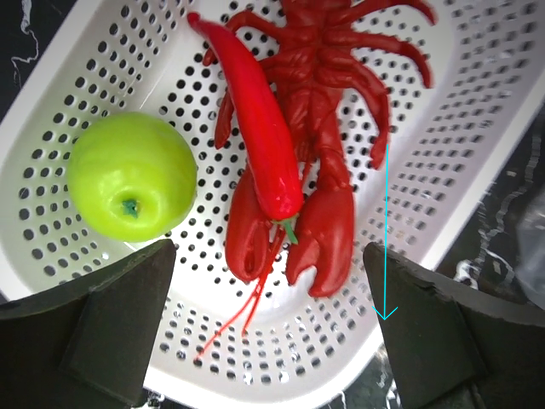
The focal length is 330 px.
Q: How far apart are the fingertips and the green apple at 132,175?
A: 89 mm
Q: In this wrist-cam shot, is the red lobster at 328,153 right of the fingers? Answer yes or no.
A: yes
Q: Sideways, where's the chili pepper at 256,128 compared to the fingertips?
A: left 10 mm
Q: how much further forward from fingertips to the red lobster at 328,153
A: 94 mm
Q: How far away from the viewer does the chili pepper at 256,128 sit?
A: 205 mm
